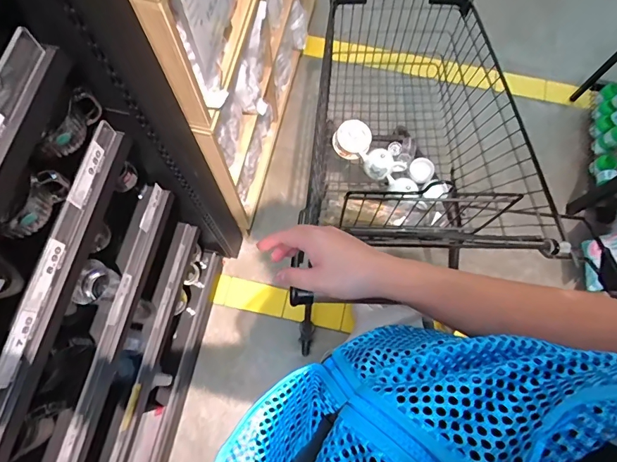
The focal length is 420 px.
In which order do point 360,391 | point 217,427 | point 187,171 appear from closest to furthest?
point 360,391
point 187,171
point 217,427

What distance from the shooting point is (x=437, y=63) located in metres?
1.127

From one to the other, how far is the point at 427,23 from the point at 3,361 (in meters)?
1.062

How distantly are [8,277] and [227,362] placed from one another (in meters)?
0.974

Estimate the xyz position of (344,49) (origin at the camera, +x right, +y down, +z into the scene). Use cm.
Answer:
(9.4, -47.1, 108.7)

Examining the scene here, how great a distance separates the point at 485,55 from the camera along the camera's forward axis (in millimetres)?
879

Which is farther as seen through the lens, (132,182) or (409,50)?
(409,50)

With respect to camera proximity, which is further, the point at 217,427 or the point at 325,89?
the point at 217,427

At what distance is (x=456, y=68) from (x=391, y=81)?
7.49 inches

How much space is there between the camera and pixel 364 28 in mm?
1028

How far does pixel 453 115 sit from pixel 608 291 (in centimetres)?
63.5

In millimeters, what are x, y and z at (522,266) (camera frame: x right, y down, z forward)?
(697, 116, 1361)

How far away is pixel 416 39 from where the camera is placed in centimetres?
106.8

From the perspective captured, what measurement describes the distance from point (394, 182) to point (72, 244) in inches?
29.73

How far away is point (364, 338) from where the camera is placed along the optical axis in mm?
394

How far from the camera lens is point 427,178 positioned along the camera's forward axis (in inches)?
41.57

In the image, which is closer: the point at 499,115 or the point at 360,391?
the point at 360,391

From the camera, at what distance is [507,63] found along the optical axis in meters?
2.013

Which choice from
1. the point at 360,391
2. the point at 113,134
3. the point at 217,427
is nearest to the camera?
the point at 360,391

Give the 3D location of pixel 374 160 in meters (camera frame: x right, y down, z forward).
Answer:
(0.167, -0.179, 1.059)

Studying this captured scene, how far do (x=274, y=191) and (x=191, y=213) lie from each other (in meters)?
0.526

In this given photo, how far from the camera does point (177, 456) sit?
131.3 centimetres

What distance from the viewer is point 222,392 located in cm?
137.9
